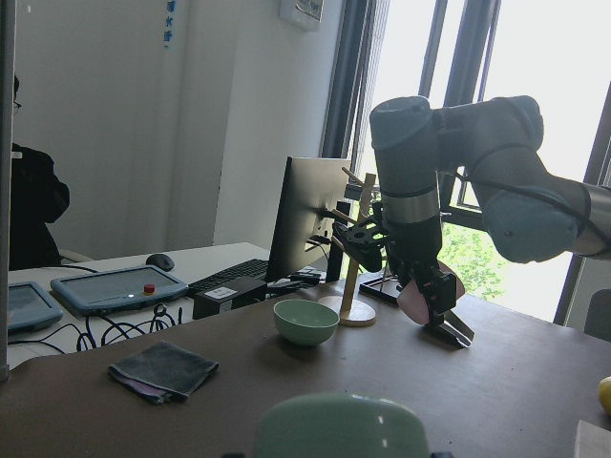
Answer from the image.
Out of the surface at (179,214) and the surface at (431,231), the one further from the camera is the surface at (179,214).
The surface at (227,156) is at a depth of 2.474 m.
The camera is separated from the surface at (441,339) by 1.002 m.
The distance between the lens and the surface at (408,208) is 0.595 m.
